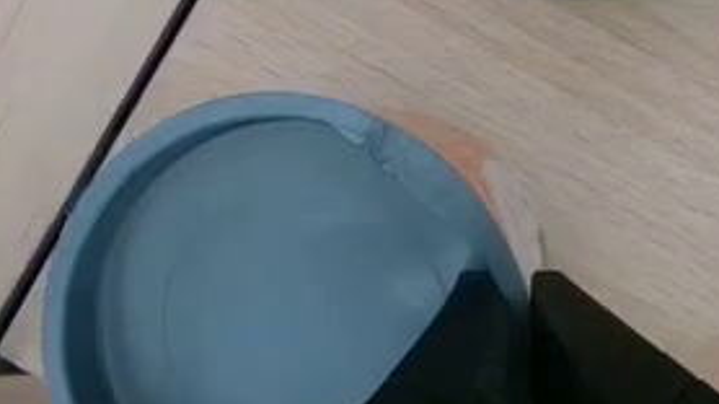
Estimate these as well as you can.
The camera is separated from pixel (265, 268) by 5 in.
Pixel (177, 260) sits 5 in from the camera.
The range from the camera to pixel (99, 337) is 5 in.
In camera coordinates, pixel (515, 337) has a depth of 4 in.
Along the camera's viewing axis, pixel (358, 185) is 5 in out.
Along the camera's viewing axis, pixel (373, 174) is 5 in out.
The estimated depth of pixel (213, 19) from the camera is 7 in.
